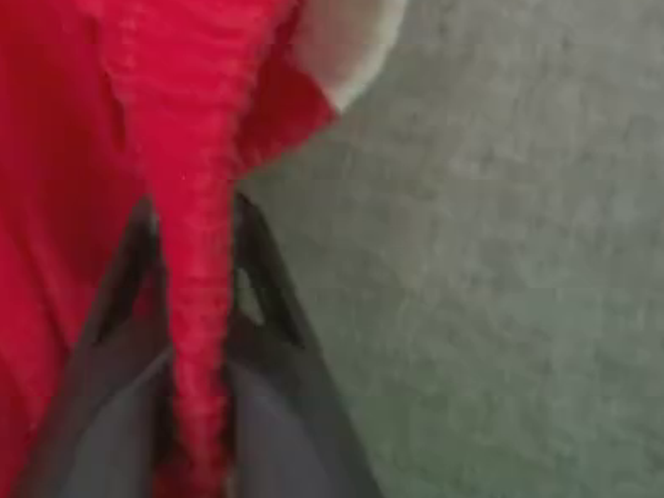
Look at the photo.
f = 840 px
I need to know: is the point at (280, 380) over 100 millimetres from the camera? no
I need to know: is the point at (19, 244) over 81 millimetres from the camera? yes
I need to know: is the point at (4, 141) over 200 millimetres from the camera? no
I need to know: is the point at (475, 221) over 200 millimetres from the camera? no
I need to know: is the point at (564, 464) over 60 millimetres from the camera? yes
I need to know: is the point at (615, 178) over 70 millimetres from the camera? yes
